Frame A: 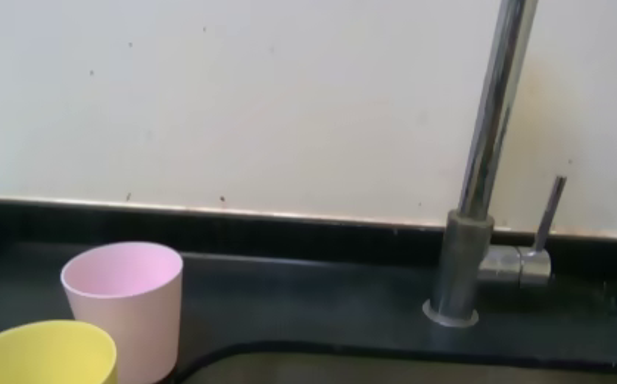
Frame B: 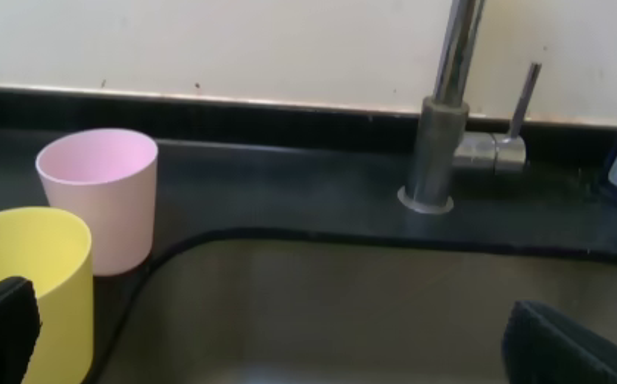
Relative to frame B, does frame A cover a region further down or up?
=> Up
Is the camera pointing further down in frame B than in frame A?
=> Yes
